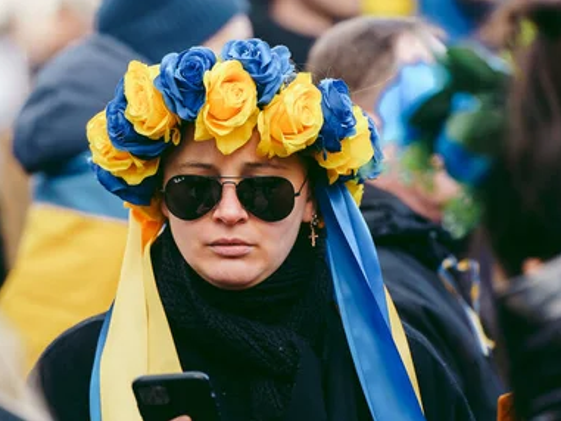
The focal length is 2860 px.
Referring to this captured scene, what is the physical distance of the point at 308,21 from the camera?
12.4m

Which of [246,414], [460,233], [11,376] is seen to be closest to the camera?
[11,376]

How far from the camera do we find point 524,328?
4.30m

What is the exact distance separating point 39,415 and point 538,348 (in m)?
0.75

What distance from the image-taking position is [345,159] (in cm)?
684

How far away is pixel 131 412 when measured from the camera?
6.48 m

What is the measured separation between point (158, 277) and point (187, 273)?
10cm

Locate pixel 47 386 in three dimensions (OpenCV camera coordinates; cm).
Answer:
(-55, 42, 676)

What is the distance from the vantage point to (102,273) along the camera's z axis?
32.8 feet

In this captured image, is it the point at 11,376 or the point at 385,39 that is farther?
the point at 385,39

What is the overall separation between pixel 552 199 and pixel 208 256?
2.34 m

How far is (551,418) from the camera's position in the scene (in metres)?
4.23

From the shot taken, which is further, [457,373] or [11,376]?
[457,373]

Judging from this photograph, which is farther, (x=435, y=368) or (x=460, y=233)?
(x=435, y=368)

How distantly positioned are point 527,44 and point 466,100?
0.69 ft

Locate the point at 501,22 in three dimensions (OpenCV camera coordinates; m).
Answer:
(0.37, -0.32, 4.84)

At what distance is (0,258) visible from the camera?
43.2ft

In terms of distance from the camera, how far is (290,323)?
6.67 metres

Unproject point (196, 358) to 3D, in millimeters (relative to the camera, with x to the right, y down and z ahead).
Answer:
(-195, 344, 6661)

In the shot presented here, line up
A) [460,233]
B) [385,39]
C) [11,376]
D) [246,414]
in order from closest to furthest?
[11,376]
[460,233]
[246,414]
[385,39]

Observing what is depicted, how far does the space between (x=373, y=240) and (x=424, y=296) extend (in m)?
0.24

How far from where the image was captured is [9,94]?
2169 cm

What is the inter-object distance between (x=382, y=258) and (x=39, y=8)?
453 inches
